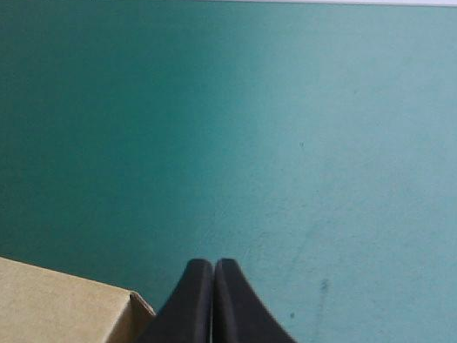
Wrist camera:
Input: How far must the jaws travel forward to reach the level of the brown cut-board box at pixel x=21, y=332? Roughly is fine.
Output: ~5 centimeters.
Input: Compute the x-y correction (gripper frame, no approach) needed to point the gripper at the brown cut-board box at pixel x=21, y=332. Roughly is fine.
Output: Left by 9 centimeters; down by 6 centimeters.
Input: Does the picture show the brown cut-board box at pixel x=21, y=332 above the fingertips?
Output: No.
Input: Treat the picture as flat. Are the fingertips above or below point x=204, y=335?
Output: Above.
